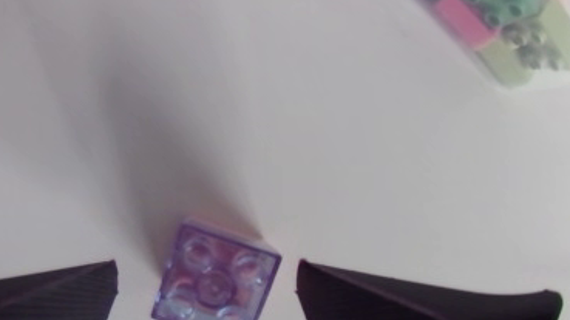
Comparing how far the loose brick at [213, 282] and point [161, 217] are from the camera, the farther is point [161, 217].
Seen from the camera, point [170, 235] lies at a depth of 5.1 inches.
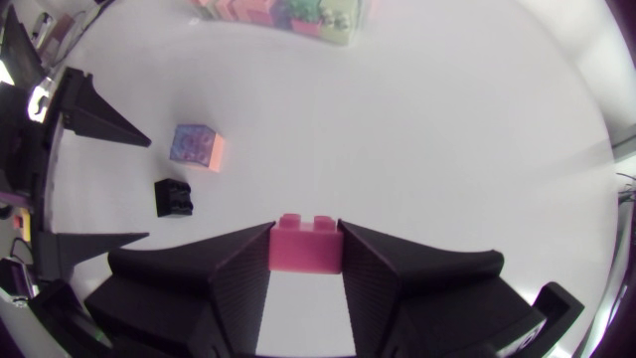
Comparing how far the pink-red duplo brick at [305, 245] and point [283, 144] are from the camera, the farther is point [283, 144].
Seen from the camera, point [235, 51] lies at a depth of 9.0 inches.
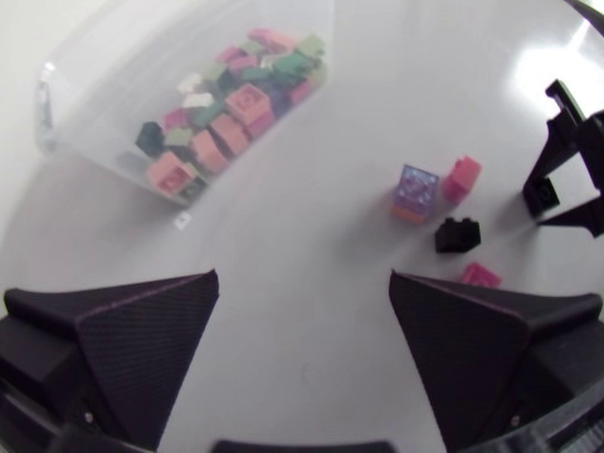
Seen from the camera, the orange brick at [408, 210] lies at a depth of 8.9 inches.
